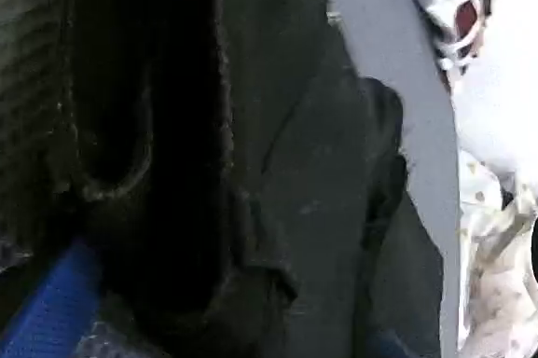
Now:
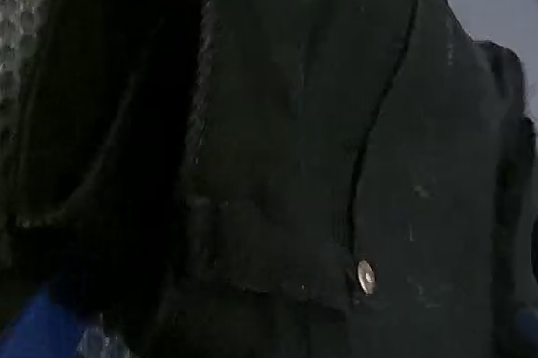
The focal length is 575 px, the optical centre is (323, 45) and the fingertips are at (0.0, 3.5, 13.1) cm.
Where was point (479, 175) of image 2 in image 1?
[354, 203]
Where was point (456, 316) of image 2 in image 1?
[324, 331]
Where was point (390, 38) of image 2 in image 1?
[299, 68]
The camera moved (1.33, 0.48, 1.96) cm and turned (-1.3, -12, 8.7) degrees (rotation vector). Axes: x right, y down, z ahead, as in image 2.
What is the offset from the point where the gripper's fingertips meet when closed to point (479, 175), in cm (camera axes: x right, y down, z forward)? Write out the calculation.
In image 1: (354, 203)
Lens distortion: too large to triangulate
Depth by eye ≈ 27.3 cm
Right of the camera ≈ 7.8 cm
Down from the camera ≈ 6.5 cm
From the fingertips = (right, down, depth) - fingertips = (7.8, 6.5, 27.3) - (0.0, 3.5, 13.1) = (7.8, 3.0, 14.2) cm
Between the fingers? no
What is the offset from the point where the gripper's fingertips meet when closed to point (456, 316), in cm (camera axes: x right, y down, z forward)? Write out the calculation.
In image 1: (324, 331)
Lens distortion: too large to triangulate
Depth by eye ≈ 22.9 cm
Right of the camera ≈ 5.9 cm
Down from the camera ≈ 12.0 cm
From the fingertips = (right, down, depth) - fingertips = (5.9, 12.0, 22.9) - (0.0, 3.5, 13.1) = (5.9, 8.5, 9.8) cm
Between the fingers? no
